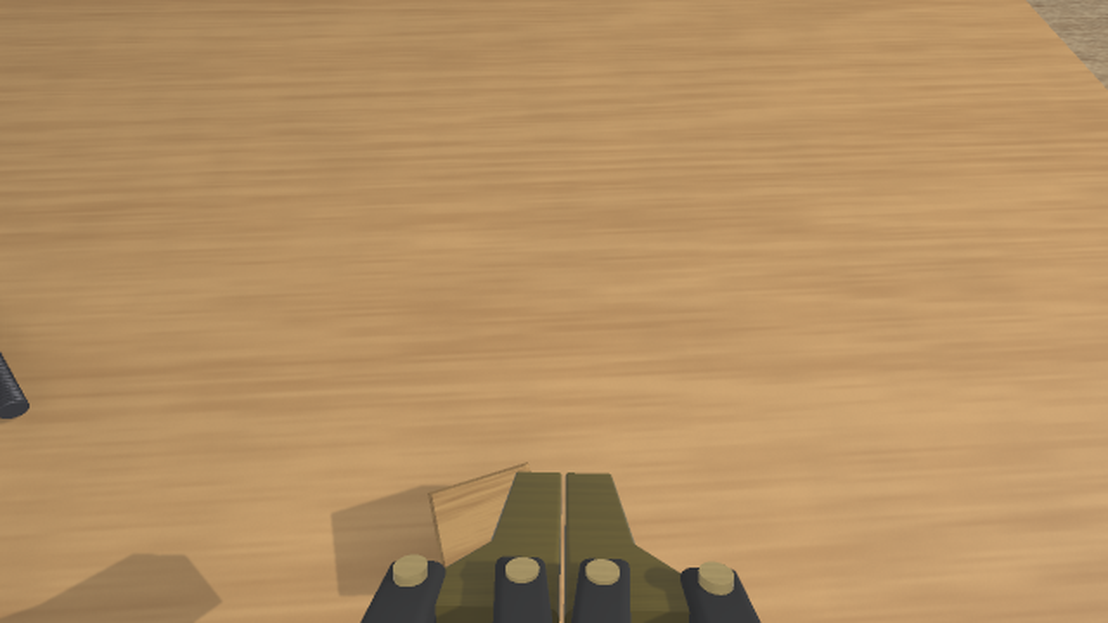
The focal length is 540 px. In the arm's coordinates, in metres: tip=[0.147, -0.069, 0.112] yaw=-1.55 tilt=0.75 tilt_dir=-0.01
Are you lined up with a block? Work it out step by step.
Block: pixel (470, 513)
Going straight down, the gripper lands at: (555, 571)
Offset right in the picture ≈ -0.029 m
Offset up in the picture ≈ 0.014 m
Picture right, in the arm's axes = (cos(yaw), sin(yaw)) = (cos(-1.55), sin(-1.55)) = (0.021, -1.000)
Picture up, in the arm's axes = (-sin(yaw), cos(yaw)) = (1.000, 0.021)
Move = offset right · picture right + offset up · picture up = -0.029 · (0.021, -1.000) + 0.014 · (1.000, 0.021) = (0.013, 0.029) m
Goal = tip + move = (0.147, -0.069) + (0.013, 0.029) = (0.160, -0.040) m
Distance to move = √(0.013² + 0.029²) = 0.032 m
Lined up (within 0.02 m)? 0.032 ≥ 0.02, so no
